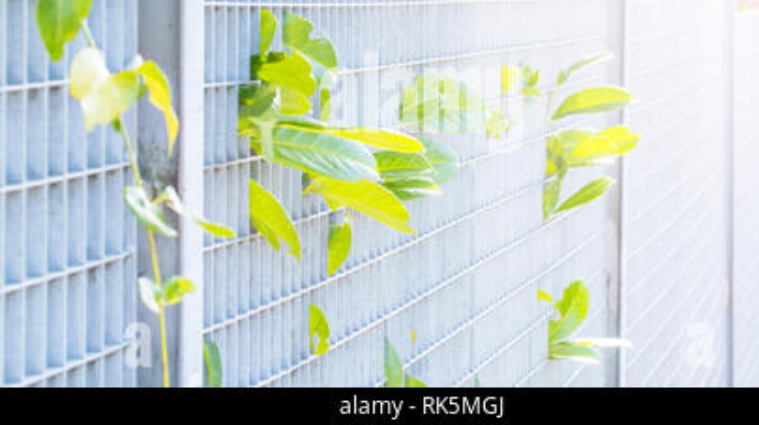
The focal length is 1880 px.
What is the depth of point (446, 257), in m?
1.90
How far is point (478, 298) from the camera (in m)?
1.99
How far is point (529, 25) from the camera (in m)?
2.12
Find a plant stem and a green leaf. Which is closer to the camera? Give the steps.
Plant stem: at (150, 240), depth ≈ 138.9 cm
Green leaf: at (317, 152), depth ≈ 155.2 cm
Depths: 138.9 < 155.2
Closer to the camera: plant stem
